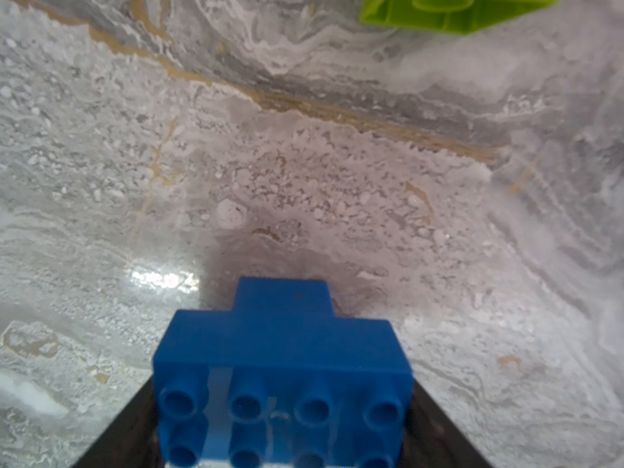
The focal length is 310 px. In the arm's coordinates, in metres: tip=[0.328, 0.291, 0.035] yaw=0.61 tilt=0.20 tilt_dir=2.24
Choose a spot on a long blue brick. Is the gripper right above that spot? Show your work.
Long blue brick: at (281, 364)
Spot straight below the gripper: (276, 380)
Offset right in the picture ≈ 0.001 m
Offset up in the picture ≈ 0.020 m
Picture right, in the arm's axes = (cos(yaw), sin(yaw)) = (cos(0.61), sin(0.61)) = (0.820, 0.573)
Picture up, in the arm's axes = (-sin(yaw), cos(yaw)) = (-0.573, 0.820)
Move = offset right × picture right + offset up × picture up = 0.001 × (0.820, 0.573) + 0.020 × (-0.573, 0.820) = (-0.011, 0.017) m
Target = tip + move = (0.328, 0.291) + (-0.011, 0.017) = (0.317, 0.308) m
Length of the move = √((-0.011)² + 0.017²) = 0.02025 m
Lined up (within 0.02 m)? 0.02025 ≥ 0.02, so no
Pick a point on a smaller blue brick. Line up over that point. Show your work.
Smaller blue brick: at (284, 299)
Spot straight below the gripper: (276, 380)
Offset right in the picture ≈ 0.002 m
Offset up in the picture ≈ 0.020 m
Picture right, in the arm's axes = (cos(yaw), sin(yaw)) = (cos(0.61), sin(0.61)) = (0.820, 0.573)
Picture up, in the arm's axes = (-sin(yaw), cos(yaw)) = (-0.573, 0.820)
Move = offset right × picture right + offset up × picture up = 0.002 × (0.820, 0.573) + 0.020 × (-0.573, 0.820) = (-0.010, 0.018) m
Target = tip + move = (0.328, 0.291) + (-0.010, 0.018) = (0.318, 0.309) m
Length of the move = √((-0.010)² + 0.018²) = 0.021 m
Lined up to begin with (within 0.02 m)? 0.021 ≥ 0.02, so no
